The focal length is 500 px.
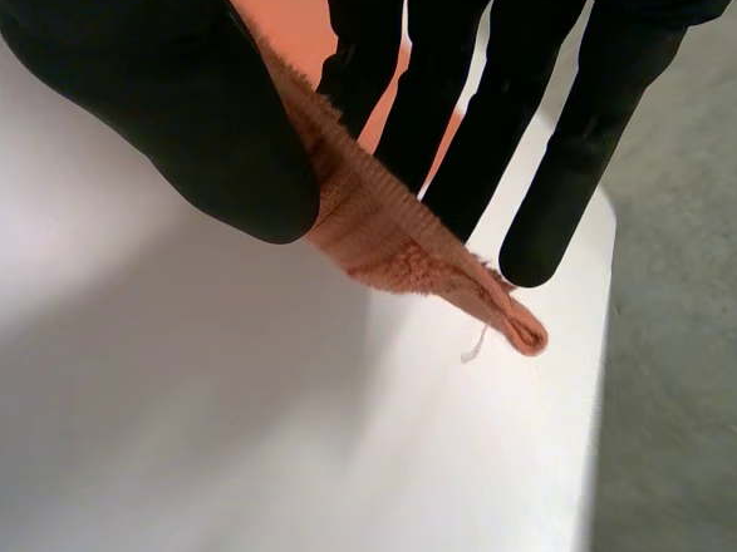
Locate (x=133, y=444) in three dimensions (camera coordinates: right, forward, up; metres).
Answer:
(-0.079, 0.166, -0.057)

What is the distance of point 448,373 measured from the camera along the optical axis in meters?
0.279

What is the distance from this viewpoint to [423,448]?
24.3cm

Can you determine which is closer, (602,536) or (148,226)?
(148,226)

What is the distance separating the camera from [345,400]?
0.228 m

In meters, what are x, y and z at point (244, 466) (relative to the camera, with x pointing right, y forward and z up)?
(-0.046, 0.185, -0.071)

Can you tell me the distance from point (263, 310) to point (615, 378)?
29.31 inches

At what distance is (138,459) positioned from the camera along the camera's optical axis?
16.5cm

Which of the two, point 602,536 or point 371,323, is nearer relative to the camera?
point 371,323

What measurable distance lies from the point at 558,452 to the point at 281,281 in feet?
0.676

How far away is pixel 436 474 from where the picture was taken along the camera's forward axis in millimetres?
240

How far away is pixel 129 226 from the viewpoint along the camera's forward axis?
0.202 meters

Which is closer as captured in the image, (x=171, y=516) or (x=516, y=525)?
(x=171, y=516)

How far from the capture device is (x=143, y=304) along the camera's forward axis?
19.0cm

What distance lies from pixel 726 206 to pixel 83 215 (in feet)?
2.254

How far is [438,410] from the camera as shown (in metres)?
0.261

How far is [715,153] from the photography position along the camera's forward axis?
573mm

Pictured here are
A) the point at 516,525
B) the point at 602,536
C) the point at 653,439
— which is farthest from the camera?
the point at 602,536

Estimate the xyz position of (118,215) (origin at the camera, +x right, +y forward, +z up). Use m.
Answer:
(-0.101, 0.201, 0.025)

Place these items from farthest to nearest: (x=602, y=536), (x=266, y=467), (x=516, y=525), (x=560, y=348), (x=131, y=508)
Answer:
(x=602, y=536) > (x=560, y=348) > (x=516, y=525) > (x=266, y=467) > (x=131, y=508)

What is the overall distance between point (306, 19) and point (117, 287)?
256 millimetres

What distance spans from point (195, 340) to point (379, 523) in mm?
108
